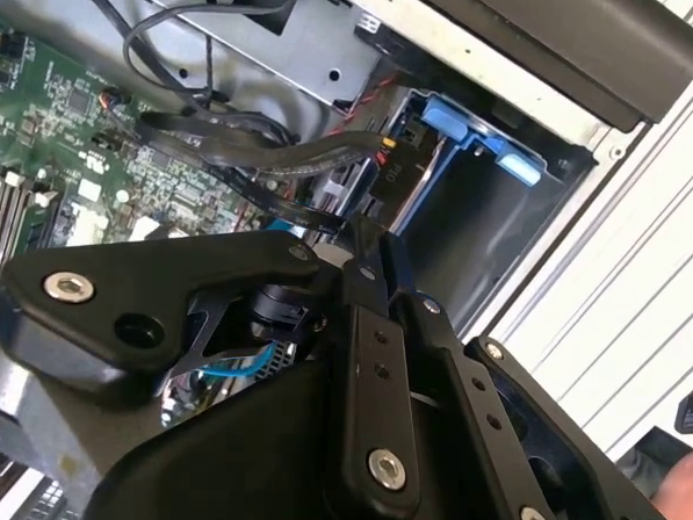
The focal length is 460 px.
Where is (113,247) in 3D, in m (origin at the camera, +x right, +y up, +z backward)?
(-0.042, 0.002, -0.084)

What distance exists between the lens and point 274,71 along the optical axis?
21.3cm

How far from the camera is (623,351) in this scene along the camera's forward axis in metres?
0.371

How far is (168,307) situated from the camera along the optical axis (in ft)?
0.256

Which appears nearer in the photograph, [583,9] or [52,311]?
[52,311]

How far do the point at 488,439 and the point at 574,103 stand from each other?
0.118 metres

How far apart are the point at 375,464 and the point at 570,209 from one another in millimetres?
133

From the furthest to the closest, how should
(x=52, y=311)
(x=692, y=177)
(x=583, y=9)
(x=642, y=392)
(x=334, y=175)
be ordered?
(x=642, y=392) → (x=692, y=177) → (x=334, y=175) → (x=583, y=9) → (x=52, y=311)

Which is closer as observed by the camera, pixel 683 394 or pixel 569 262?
pixel 569 262

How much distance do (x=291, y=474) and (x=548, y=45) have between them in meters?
0.141

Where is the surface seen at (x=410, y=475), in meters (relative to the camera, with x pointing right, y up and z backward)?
(0.009, -0.031, -0.066)

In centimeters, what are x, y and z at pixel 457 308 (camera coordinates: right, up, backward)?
(5.0, -2.2, -20.6)

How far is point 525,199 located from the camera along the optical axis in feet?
0.649

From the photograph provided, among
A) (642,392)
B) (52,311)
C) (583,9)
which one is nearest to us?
(52,311)

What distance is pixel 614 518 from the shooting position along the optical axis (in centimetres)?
7.8

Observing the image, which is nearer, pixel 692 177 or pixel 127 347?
pixel 127 347

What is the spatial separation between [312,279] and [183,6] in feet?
0.526

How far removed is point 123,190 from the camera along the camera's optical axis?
317mm

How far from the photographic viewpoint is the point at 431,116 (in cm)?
15.9

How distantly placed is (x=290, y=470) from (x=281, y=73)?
0.619ft

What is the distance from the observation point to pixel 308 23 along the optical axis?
0.205 meters

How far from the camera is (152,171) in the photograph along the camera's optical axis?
313mm

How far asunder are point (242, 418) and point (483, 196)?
19.9 cm
